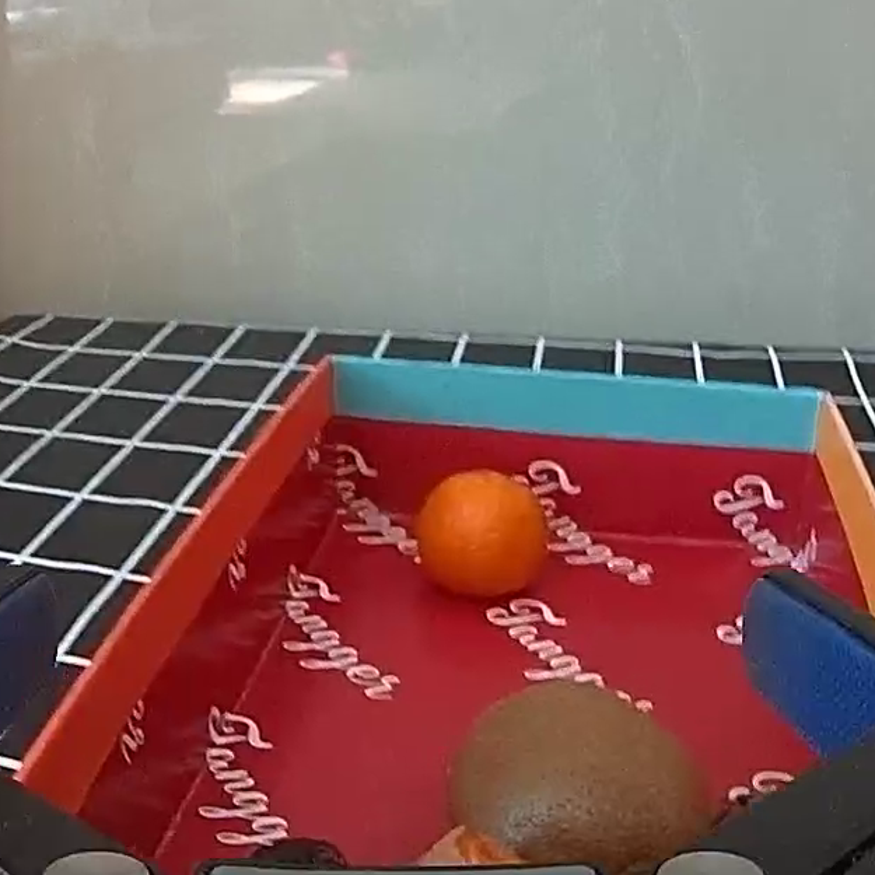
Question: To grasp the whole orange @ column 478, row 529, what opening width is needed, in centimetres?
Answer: About 3.9 cm.

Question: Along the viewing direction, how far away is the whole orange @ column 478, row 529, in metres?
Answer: About 0.303 m.

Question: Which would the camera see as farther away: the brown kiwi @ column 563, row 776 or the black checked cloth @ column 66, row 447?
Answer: The black checked cloth.

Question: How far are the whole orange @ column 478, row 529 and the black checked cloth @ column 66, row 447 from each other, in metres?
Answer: About 0.202 m.

